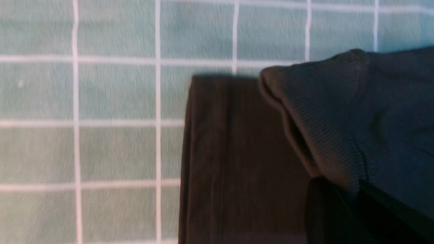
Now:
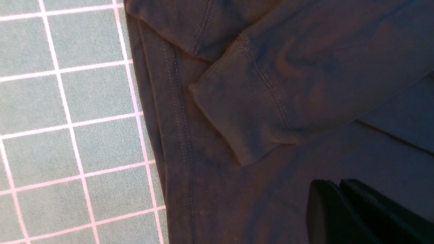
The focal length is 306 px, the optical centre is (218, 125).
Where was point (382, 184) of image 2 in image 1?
out of view
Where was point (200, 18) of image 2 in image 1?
out of view
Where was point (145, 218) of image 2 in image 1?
out of view
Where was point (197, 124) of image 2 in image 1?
out of view
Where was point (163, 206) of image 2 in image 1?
out of view
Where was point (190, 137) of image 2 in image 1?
out of view
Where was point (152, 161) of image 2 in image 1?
out of view
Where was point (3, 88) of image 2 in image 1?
out of view
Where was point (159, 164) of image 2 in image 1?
out of view
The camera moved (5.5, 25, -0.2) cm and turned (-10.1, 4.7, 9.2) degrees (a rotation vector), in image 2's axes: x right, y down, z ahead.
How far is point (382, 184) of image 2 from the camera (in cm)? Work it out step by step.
In image 1: out of view, so can't triangulate
Estimated depth ≈ 29.0 cm
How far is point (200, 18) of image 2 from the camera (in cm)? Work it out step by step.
In image 1: out of view, so can't triangulate
Estimated depth ≈ 22.8 cm
